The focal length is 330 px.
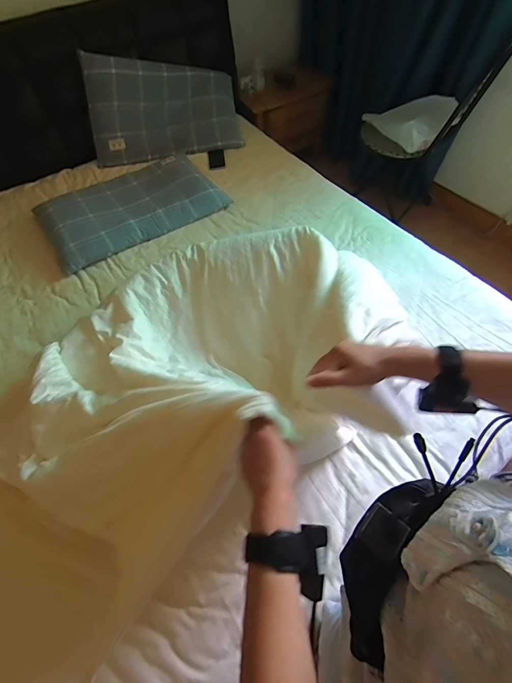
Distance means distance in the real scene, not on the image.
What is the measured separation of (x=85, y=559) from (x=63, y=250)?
965 mm

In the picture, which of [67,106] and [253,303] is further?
[67,106]

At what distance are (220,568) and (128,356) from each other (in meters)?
0.529

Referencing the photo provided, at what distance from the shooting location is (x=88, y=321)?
89.6cm

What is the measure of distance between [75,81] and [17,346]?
3.937ft

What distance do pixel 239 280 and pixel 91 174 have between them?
1059 mm

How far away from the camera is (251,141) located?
155.0 centimetres

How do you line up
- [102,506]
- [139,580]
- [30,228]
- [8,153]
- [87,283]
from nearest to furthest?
[102,506] → [139,580] → [87,283] → [30,228] → [8,153]

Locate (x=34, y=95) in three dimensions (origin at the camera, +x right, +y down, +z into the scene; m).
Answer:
(-0.937, -1.040, 1.413)

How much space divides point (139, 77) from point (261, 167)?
62.6cm

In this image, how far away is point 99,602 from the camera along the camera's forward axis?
0.707 meters

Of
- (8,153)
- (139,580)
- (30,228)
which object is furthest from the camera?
(8,153)

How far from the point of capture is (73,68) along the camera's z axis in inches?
55.38

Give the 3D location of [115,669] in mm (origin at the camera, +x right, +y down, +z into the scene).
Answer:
(-271, 632, 642)

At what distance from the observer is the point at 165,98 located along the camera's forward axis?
1546mm

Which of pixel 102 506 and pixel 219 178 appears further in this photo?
pixel 219 178

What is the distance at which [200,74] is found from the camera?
58.82 inches

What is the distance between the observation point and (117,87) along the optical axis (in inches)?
54.73

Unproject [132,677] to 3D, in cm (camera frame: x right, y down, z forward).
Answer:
(-23.5, 63.9, 63.4)

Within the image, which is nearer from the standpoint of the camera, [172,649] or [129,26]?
[172,649]

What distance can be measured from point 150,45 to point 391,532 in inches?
75.39

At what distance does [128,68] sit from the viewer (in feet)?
4.575

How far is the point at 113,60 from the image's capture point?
1.353m
